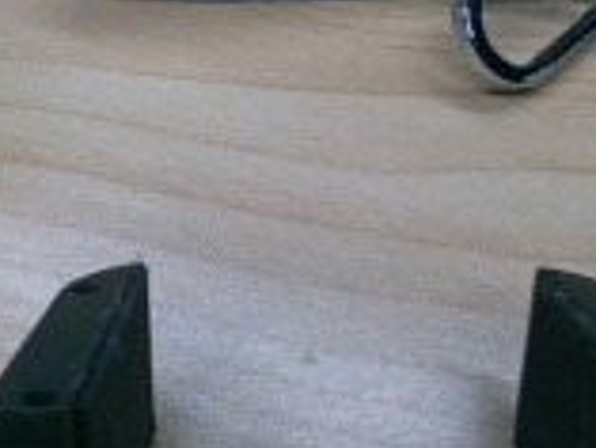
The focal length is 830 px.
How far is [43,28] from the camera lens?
0.485 feet

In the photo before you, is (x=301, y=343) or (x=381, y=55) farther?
(x=381, y=55)

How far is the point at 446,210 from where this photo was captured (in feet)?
0.419

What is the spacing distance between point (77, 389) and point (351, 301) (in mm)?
57

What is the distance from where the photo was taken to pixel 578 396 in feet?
0.267

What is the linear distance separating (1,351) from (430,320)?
0.060m

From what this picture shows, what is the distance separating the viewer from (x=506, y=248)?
0.124 m

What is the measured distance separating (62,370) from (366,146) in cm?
7.5

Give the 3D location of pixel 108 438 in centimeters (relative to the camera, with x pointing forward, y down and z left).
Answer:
(7.2, 1.9, 1.7)

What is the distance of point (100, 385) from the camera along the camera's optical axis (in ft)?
0.231

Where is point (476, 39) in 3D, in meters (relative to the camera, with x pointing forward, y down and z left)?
(0.133, -0.028, -0.028)

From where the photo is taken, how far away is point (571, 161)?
134 millimetres

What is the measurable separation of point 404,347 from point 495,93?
0.167 feet

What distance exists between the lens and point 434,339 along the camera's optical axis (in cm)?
11.5

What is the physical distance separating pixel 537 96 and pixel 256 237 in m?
0.055

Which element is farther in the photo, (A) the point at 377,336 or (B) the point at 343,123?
(B) the point at 343,123

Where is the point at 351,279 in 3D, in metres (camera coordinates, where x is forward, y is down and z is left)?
(0.120, 0.008, -0.008)

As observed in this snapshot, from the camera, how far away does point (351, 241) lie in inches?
4.89

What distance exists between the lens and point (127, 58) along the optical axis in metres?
0.144

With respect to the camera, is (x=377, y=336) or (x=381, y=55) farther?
(x=381, y=55)
